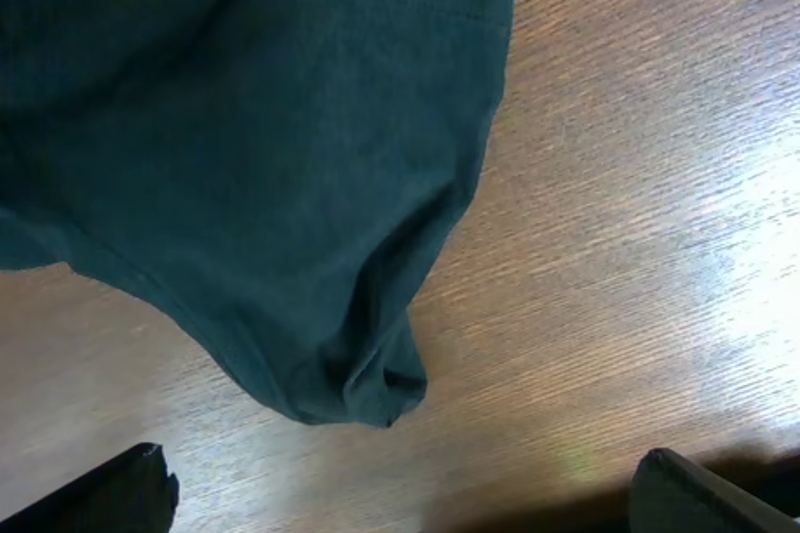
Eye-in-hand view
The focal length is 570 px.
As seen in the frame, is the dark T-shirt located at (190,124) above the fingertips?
Yes.
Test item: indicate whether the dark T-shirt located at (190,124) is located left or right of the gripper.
Left!
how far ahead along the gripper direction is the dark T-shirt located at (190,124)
145 mm along the approach axis.
